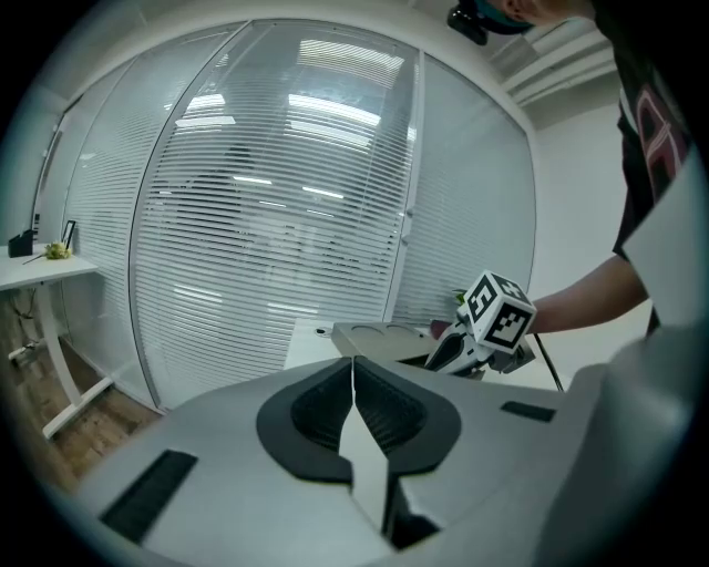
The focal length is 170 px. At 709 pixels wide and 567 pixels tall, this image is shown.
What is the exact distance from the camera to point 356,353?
29.7 cm

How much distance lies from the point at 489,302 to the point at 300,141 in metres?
0.664

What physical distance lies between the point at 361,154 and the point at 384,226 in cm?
27.3

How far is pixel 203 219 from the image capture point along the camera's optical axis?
0.406 meters

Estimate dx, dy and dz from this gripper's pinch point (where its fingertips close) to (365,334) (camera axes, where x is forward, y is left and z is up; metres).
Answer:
(0.260, -0.016, -0.070)

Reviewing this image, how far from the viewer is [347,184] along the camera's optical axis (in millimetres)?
510

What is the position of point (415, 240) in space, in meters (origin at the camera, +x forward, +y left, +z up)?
(0.602, -0.232, 0.152)

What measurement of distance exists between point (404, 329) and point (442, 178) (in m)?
0.631

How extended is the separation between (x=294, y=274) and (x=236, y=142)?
50.4 cm

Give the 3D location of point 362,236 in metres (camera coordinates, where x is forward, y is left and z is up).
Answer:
(0.546, -0.027, 0.149)

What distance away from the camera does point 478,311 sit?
0.606 feet

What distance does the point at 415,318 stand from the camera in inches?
25.57

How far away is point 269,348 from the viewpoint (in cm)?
51.4

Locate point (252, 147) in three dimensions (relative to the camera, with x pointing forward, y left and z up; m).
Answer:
(0.413, 0.338, 0.440)

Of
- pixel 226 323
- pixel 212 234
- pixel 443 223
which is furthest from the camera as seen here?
pixel 443 223

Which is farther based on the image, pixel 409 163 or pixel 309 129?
pixel 409 163

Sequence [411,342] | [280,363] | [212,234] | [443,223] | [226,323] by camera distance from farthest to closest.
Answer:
[443,223]
[280,363]
[226,323]
[212,234]
[411,342]

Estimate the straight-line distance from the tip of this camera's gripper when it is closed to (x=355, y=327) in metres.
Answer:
0.303

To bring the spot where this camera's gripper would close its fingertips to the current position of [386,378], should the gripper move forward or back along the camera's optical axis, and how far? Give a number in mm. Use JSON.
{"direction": "back", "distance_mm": 32}

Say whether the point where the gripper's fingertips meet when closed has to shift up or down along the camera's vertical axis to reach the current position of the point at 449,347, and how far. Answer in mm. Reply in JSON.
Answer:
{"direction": "down", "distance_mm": 63}

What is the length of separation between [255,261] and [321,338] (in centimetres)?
31.0

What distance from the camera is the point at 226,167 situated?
1.316ft

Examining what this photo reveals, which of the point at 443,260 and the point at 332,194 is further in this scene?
the point at 443,260

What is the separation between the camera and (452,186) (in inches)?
24.01

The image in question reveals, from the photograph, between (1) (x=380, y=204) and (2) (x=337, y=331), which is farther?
(1) (x=380, y=204)

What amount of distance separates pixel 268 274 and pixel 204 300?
0.245 m

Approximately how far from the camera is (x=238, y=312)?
1.558ft
